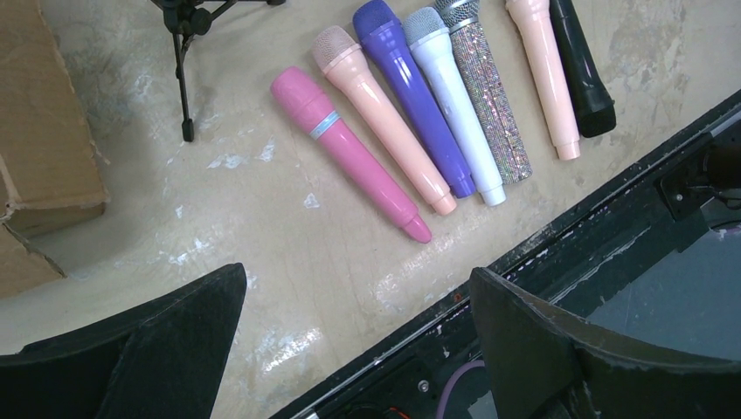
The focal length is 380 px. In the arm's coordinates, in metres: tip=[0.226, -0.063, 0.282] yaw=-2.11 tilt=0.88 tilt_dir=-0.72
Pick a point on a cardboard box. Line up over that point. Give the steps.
Cardboard box: pixel (52, 191)
Where the gripper would land: (311, 238)
Error right in the image ≈ -0.184 m
Error up in the image ≈ 0.038 m
Image right, in the arm's axes = (cos(yaw), sin(yaw)) = (cos(-2.11), sin(-2.11)) = (-0.513, -0.858)
Image up, in the arm's axes = (-sin(yaw), cos(yaw)) = (0.858, -0.513)
Move = error right × image right + error up × image up = -0.184 × (-0.513, -0.858) + 0.038 × (0.858, -0.513) = (0.127, 0.138) m
New position = tip + move = (0.226, -0.063) + (0.127, 0.138) = (0.353, 0.075) m
Length of the move = √(0.127² + 0.138²) = 0.188 m
Lined up before moving (within 0.02 m)? 0.188 ≥ 0.02, so no
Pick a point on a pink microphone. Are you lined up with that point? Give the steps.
Pink microphone: pixel (300, 95)
Where the gripper would land: (311, 238)
Error right in the image ≈ -0.017 m
Error up in the image ≈ 0.141 m
Image right, in the arm's axes = (cos(yaw), sin(yaw)) = (cos(-2.11), sin(-2.11)) = (-0.513, -0.858)
Image up, in the arm's axes = (-sin(yaw), cos(yaw)) = (0.858, -0.513)
Move = error right × image right + error up × image up = -0.017 × (-0.513, -0.858) + 0.141 × (0.858, -0.513) = (0.130, -0.058) m
New position = tip + move = (0.226, -0.063) + (0.130, -0.058) = (0.356, -0.121) m
Length of the move = √(0.130² + (-0.058)²) = 0.142 m
Lined up (within 0.02 m)? 0.142 ≥ 0.02, so no
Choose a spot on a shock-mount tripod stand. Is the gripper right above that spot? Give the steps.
Shock-mount tripod stand: pixel (189, 21)
Where the gripper would land: (311, 238)
Error right in the image ≈ -0.111 m
Error up in the image ≈ 0.187 m
Image right, in the arm's axes = (cos(yaw), sin(yaw)) = (cos(-2.11), sin(-2.11)) = (-0.513, -0.858)
Image up, in the arm's axes = (-sin(yaw), cos(yaw)) = (0.858, -0.513)
Move = error right × image right + error up × image up = -0.111 × (-0.513, -0.858) + 0.187 × (0.858, -0.513) = (0.217, -0.001) m
New position = tip + move = (0.226, -0.063) + (0.217, -0.001) = (0.443, -0.064) m
Length of the move = √(0.217² + (-0.001)²) = 0.217 m
Lined up (within 0.02 m)? 0.217 ≥ 0.02, so no
